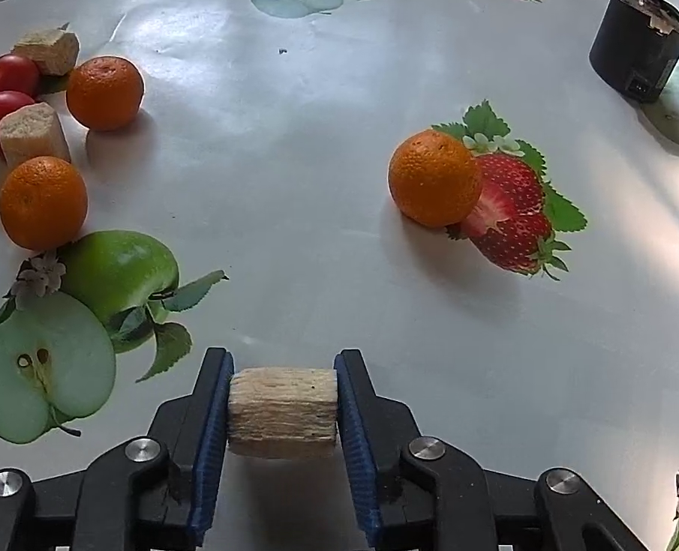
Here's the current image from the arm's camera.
What distance is there between the similar beige block @ <283, 414> and the tablecloth @ <268, 88>, in mm?
=> They're about 160 millimetres apart.
Depth reading at the similar beige block @ <283, 414>, in mm?
=> It's roughly 109 millimetres from the lens.
How far back from the lens is the point at <248, 83>, in mm?
=> Close to 208 millimetres.
